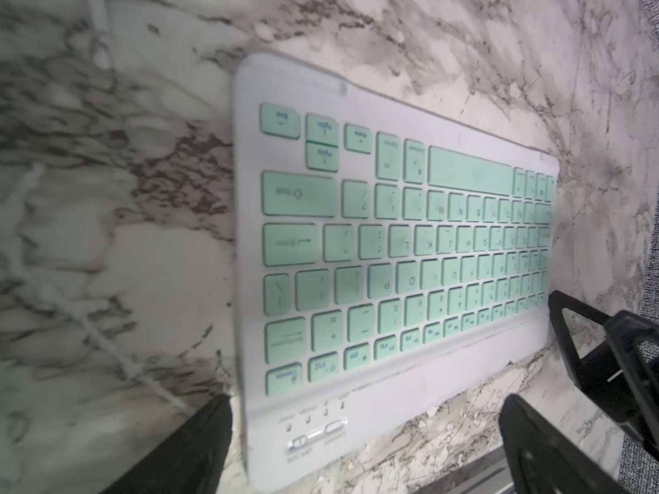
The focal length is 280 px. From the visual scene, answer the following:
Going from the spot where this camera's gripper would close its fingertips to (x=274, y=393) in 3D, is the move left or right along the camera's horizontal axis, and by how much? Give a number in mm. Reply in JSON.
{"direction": "left", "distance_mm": 32}

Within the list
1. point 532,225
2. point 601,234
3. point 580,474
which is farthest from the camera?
point 601,234

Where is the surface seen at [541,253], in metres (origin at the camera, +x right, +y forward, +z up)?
(0.175, 0.207, -0.005)

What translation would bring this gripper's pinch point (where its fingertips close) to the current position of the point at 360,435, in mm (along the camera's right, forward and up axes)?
(4, 39, -34)

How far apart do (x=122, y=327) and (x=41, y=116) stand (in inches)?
2.11

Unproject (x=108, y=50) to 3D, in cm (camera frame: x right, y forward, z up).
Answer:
(-5.8, 8.2, 4.9)

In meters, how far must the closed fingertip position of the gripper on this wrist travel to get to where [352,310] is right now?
0.038

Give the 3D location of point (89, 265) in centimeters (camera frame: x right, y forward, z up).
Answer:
(-6.4, 8.3, -0.5)

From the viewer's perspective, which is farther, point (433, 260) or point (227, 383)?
point (433, 260)

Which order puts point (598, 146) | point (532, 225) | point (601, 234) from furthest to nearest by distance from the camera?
point (601, 234)
point (598, 146)
point (532, 225)

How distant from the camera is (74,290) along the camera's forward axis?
0.269 feet

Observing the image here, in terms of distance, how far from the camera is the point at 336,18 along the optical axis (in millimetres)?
111

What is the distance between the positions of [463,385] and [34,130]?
21.5cm

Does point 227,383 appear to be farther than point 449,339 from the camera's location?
No

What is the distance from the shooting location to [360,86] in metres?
0.119

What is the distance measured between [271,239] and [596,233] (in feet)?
1.181

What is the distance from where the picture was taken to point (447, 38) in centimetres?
14.2

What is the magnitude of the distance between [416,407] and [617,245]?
0.366 meters

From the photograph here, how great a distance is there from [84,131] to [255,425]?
10.1cm

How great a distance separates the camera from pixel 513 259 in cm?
18.6

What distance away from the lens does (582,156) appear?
238mm

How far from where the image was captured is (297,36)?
105 millimetres

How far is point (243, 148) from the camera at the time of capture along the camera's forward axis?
9.8 centimetres

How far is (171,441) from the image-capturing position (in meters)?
0.077

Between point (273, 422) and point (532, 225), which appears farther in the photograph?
point (532, 225)

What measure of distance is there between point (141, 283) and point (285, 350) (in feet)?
0.168

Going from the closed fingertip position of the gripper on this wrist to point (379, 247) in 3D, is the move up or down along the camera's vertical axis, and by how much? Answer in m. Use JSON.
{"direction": "up", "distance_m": 0.052}
